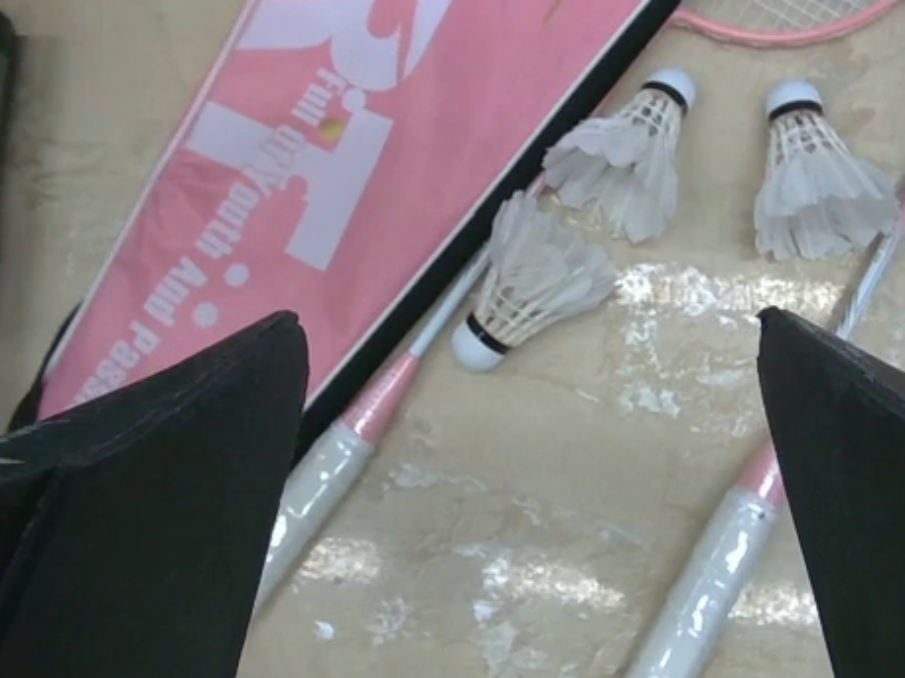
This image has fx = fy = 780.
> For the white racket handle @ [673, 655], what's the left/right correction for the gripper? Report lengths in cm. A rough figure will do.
right by 6 centimeters
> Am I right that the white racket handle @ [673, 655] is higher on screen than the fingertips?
no
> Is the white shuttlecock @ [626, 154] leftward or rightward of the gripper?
right
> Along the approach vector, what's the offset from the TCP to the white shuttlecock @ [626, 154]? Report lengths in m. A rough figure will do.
0.16 meters
